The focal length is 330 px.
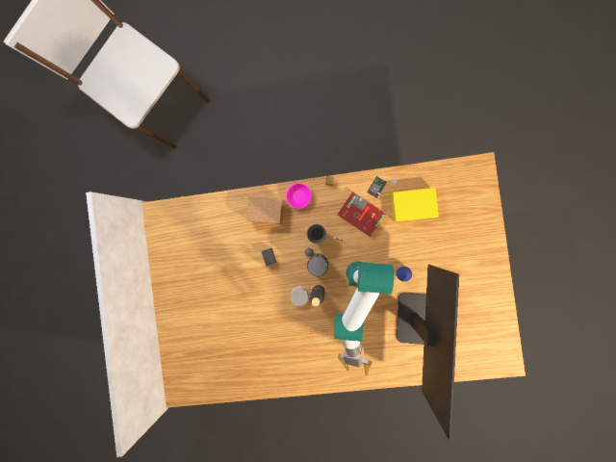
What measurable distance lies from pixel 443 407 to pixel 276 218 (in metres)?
0.921

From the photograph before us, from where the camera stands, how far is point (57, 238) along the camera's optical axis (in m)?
2.269

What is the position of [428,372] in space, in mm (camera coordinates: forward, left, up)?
(1215, -451, -530)

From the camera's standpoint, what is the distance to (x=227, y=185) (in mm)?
2170

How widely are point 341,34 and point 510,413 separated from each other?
8.599 feet

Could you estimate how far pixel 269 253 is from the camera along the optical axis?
1.457 metres

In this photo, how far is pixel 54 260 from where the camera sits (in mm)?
2269

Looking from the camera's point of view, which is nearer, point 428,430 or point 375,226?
point 375,226

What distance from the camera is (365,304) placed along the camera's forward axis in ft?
2.879

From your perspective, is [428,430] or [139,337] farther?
[428,430]

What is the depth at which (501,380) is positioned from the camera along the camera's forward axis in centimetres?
201.5

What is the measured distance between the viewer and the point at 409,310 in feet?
4.694

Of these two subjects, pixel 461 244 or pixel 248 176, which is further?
pixel 248 176

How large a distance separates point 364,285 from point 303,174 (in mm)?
1412

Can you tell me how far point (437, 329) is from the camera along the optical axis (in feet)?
3.745

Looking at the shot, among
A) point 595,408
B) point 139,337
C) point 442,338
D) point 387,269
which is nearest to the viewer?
point 387,269

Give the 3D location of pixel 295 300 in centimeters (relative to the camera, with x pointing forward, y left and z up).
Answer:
(144.8, 5.8, -31.1)

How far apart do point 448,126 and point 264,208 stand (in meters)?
1.368

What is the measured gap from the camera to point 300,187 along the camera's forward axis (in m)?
1.472

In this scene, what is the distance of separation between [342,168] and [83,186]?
5.866ft

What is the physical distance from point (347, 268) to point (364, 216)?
240 mm

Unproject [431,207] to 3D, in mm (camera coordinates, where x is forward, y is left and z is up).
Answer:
(1382, -526, 100)

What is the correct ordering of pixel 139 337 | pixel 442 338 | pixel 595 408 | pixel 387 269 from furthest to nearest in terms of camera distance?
pixel 595 408
pixel 139 337
pixel 442 338
pixel 387 269
